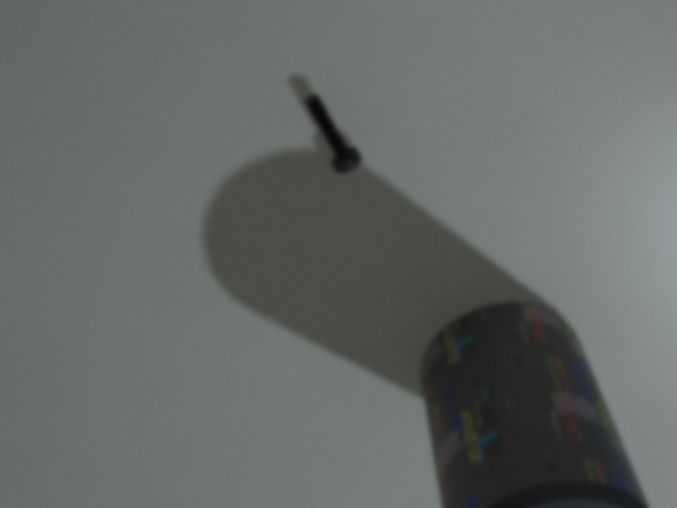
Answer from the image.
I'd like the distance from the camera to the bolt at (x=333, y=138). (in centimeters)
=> 30.7 cm
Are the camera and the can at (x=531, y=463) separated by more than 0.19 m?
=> yes
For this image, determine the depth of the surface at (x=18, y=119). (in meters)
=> 0.310 m
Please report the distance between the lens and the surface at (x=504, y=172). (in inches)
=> 12.8 in
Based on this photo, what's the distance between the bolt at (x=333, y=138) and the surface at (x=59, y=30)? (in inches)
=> 3.9 in
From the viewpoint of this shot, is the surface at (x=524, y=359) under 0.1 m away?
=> no
